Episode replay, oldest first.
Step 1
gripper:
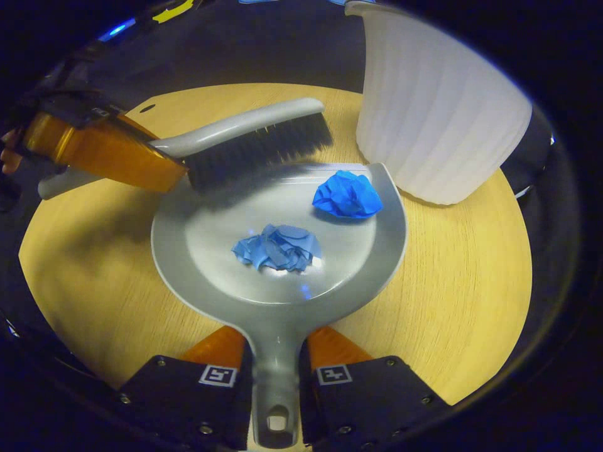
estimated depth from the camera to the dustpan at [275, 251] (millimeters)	162
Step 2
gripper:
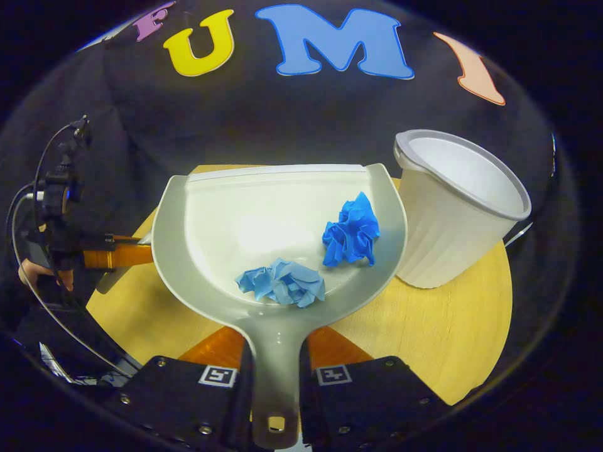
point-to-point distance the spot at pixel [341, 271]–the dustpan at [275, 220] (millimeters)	74
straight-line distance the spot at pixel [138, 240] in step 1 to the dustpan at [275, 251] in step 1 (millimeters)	195
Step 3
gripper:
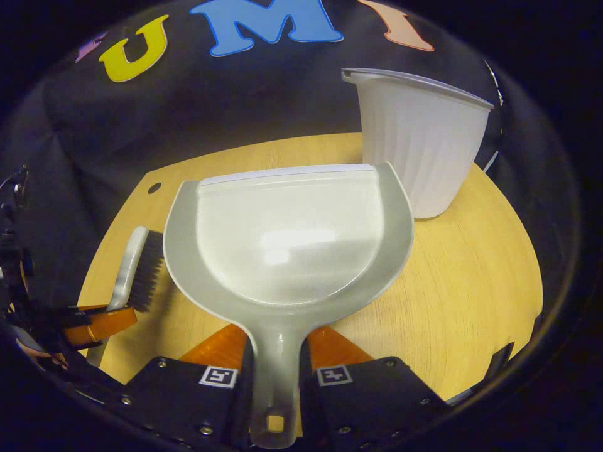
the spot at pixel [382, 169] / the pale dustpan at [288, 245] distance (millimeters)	113
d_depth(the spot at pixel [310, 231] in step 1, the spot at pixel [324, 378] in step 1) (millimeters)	121
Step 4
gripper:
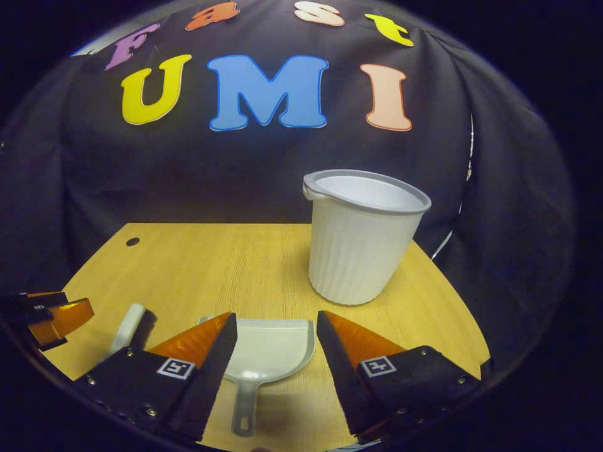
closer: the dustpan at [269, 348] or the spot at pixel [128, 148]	dustpan at [269, 348]
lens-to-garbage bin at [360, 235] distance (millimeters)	293
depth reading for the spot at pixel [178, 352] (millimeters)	70
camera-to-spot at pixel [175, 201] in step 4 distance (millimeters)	614
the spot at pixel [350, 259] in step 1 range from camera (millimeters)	169
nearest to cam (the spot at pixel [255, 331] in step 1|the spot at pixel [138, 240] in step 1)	spot at pixel [255, 331] in step 1
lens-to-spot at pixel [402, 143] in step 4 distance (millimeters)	594
